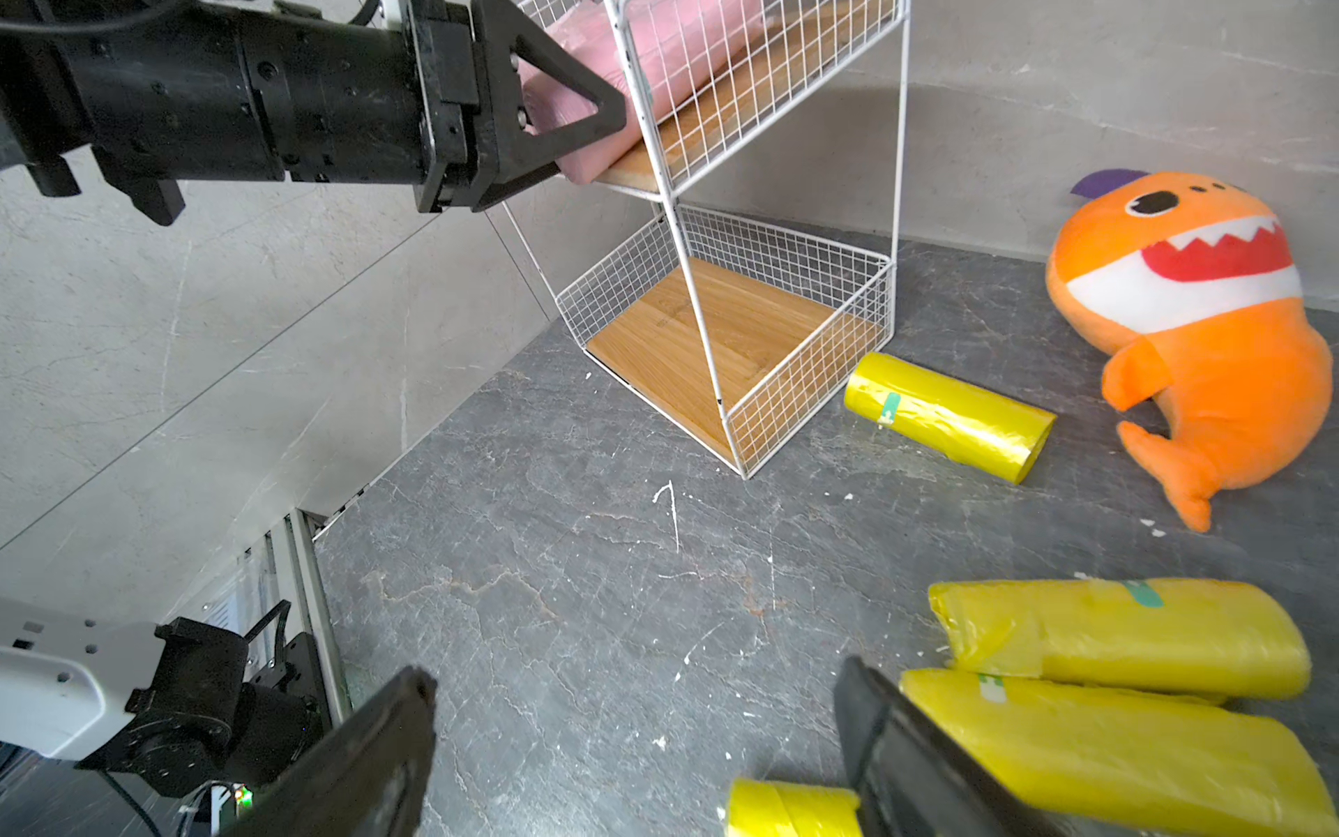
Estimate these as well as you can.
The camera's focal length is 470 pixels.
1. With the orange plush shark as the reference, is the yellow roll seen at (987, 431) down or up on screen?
down
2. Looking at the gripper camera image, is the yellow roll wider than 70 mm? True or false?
False.
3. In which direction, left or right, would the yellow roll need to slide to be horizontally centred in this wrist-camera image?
left
